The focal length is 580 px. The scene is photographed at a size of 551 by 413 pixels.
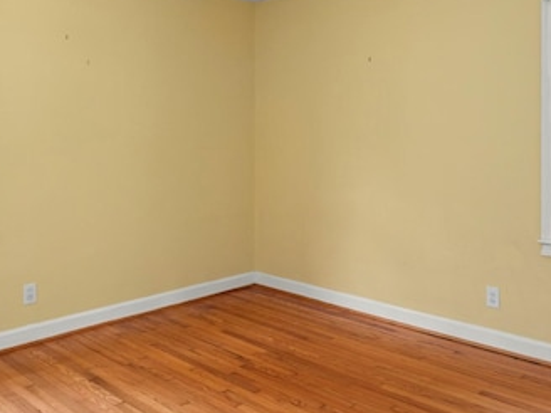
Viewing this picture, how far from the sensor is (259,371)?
3459mm

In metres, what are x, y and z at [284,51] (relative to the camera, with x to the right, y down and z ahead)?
(0.08, -1.33, 4.96)

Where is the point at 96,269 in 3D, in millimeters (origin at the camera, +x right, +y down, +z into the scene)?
(-1297, 453, 4227)

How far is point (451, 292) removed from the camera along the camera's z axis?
402 cm

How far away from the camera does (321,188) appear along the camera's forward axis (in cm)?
477

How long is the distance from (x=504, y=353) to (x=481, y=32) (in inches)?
80.6

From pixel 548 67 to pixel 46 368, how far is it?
3.48m

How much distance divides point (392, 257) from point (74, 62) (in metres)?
2.65

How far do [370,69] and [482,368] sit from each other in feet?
7.29

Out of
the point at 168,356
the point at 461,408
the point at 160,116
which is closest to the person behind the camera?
the point at 461,408

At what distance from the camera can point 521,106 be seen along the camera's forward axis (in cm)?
360

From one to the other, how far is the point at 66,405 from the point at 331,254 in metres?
2.38

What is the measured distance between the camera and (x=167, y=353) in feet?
12.2

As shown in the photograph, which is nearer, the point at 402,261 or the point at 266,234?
the point at 402,261

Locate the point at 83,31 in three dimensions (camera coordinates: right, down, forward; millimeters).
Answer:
(-1337, -1221, 4005)

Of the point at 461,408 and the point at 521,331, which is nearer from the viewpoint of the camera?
the point at 461,408

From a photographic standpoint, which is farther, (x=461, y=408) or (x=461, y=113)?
(x=461, y=113)

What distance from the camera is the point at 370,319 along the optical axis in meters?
4.37

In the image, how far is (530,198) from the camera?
361 cm

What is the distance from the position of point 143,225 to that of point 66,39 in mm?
1463

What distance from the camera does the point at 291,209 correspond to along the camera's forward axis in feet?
16.5

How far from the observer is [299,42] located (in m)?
4.83

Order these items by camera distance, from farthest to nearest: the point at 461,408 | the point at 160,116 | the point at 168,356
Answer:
the point at 160,116, the point at 168,356, the point at 461,408
